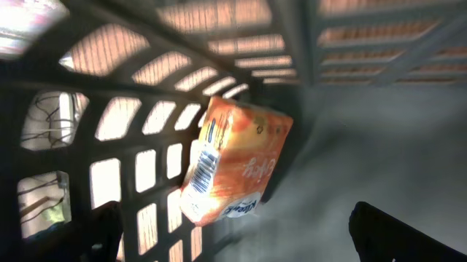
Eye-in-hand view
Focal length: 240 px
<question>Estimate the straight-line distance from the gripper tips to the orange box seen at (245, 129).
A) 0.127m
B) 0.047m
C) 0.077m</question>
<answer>B)</answer>
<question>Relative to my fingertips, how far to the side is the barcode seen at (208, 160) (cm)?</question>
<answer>Left by 1.4cm</answer>
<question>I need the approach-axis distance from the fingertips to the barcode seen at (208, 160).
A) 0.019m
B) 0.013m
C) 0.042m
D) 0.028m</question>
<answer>C)</answer>
